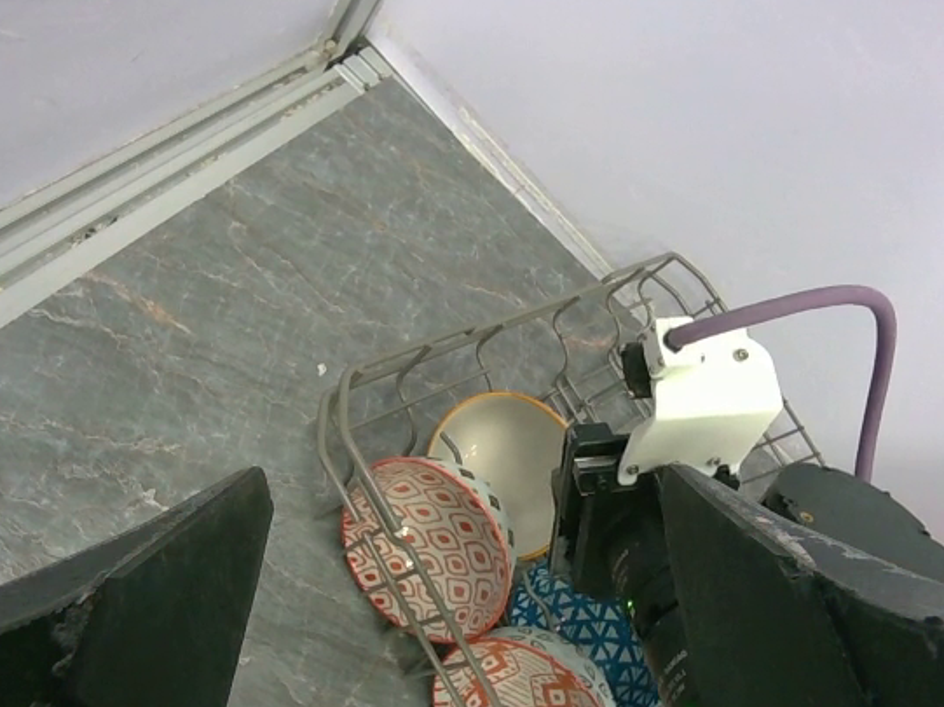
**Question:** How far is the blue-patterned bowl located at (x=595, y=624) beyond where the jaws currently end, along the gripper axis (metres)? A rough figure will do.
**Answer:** around 0.08 metres

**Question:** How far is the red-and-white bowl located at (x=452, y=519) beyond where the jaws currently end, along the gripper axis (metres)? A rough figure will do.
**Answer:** around 0.11 metres

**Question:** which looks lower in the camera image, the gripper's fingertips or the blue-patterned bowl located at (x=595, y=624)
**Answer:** the blue-patterned bowl located at (x=595, y=624)

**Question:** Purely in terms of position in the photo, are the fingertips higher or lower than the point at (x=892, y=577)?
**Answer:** higher

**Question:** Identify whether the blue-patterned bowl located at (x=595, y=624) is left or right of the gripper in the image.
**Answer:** right

